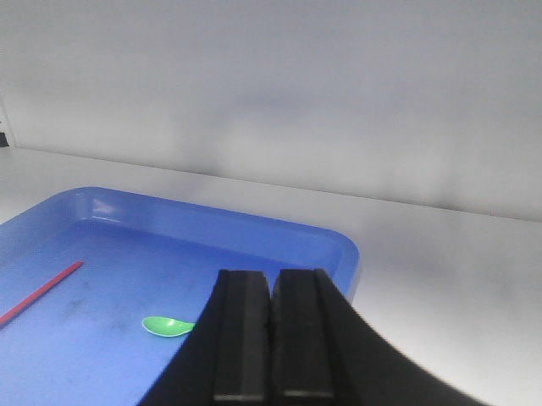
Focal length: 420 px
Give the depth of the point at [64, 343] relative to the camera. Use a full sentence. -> Along the camera's viewing axis, the point at [64, 343] is 30.1 centimetres out.
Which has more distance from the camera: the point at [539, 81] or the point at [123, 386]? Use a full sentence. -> Between the point at [123, 386] and the point at [539, 81], the greater distance from the camera belongs to the point at [539, 81].
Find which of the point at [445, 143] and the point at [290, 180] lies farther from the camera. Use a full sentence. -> Between the point at [445, 143] and the point at [290, 180], the more distant from the lens is the point at [290, 180].
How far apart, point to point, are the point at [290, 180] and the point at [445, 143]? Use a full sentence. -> The point at [290, 180] and the point at [445, 143] are 18.5 centimetres apart.
